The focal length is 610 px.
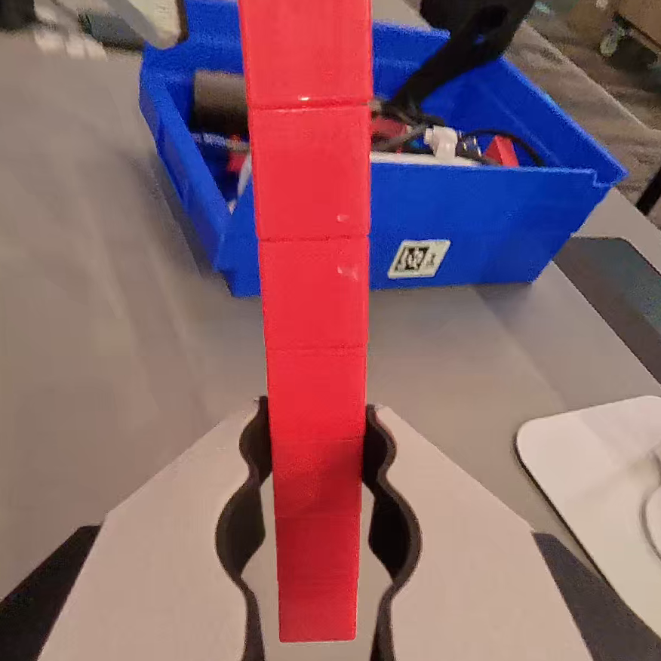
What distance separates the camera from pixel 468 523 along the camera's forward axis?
0.303ft

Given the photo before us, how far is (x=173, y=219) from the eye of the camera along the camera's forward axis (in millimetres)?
468

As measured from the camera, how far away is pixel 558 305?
20.56 inches

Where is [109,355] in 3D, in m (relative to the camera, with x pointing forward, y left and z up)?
(0.352, 0.127, -0.017)

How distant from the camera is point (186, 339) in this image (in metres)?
0.378

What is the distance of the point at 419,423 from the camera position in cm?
37.5

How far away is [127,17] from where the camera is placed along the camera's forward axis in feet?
0.353

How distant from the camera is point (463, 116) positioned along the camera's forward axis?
617mm

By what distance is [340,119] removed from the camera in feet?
0.354

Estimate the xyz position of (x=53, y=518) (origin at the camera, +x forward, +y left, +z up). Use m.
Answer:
(0.265, 0.129, -0.087)

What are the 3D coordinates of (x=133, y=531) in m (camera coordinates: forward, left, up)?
(0.088, 0.030, -0.031)

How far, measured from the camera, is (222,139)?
0.513m
